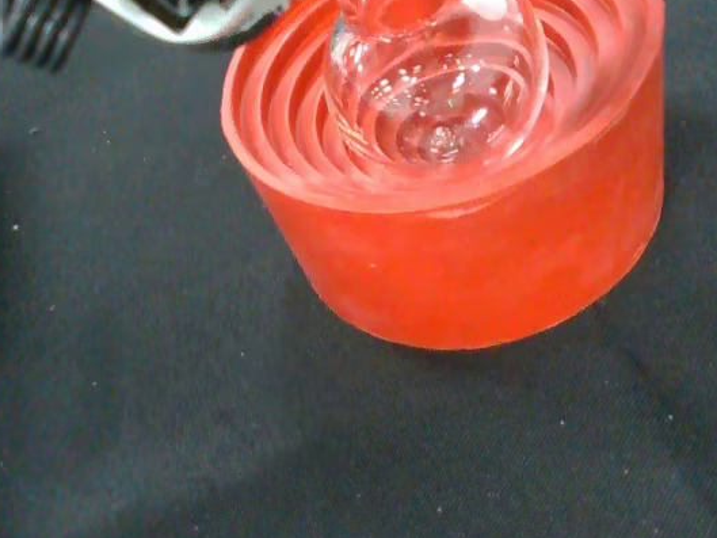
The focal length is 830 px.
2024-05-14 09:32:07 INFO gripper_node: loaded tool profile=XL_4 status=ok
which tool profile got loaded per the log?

XL_4

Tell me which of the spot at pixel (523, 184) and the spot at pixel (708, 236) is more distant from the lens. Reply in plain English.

Ranking the spot at pixel (523, 184) and the spot at pixel (708, 236) by depth, the farther comes out as the spot at pixel (708, 236).

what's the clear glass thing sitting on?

a red ringed holder

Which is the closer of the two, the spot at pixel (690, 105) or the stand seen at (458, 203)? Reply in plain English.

Looking at the spot at pixel (690, 105) and the stand seen at (458, 203), what sits nearer the lens is the stand seen at (458, 203).

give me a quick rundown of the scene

A round clear glass vessel sits in a red holder with concentric rings on top. The holder is on a dark cloth dotted with small light specks. Part of a black and white device pokes in at the top left.

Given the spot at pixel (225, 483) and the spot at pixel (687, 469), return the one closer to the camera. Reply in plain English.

Of the two, the spot at pixel (225, 483) and the spot at pixel (687, 469), the one nearest the camera is the spot at pixel (687, 469).

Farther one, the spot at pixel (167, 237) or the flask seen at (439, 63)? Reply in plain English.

Given the spot at pixel (167, 237) and the flask seen at (439, 63), the farther one from the lens is the spot at pixel (167, 237).

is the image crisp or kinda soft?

a bit soft and grainy

